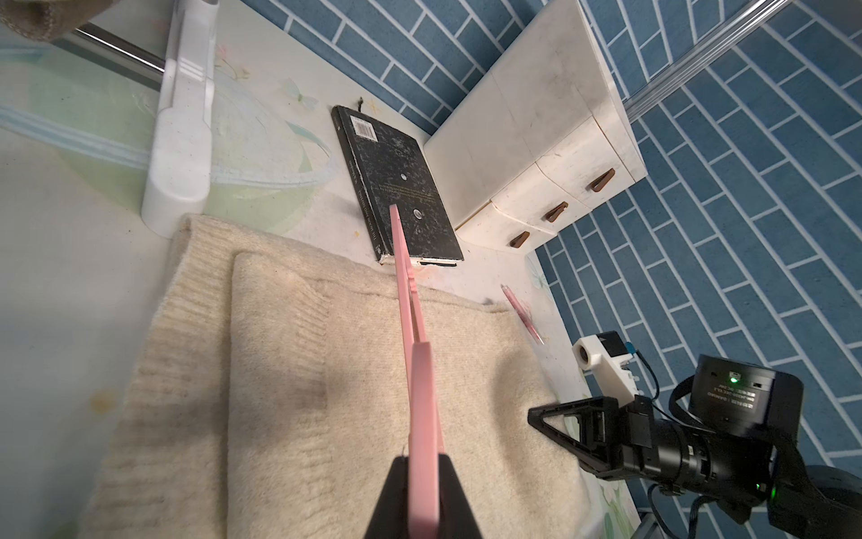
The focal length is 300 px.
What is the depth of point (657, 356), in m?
0.602
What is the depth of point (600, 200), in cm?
56.7
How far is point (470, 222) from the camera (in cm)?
48.4
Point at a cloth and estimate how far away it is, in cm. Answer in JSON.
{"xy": [258, 440], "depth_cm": 16.8}
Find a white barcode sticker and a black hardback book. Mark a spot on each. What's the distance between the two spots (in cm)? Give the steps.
White barcode sticker: pixel (363, 130), depth ~ 40.4 cm
Black hardback book: pixel (390, 174), depth ~ 40.0 cm
Offset across the image ~ 6.8 cm
Depth offset = 40.4 - 40.0 = 0.4 cm
Straight-line distance = sqrt(offset across the image**2 + depth offset**2) = sqrt(6.8**2 + 0.4**2) = 6.8 cm
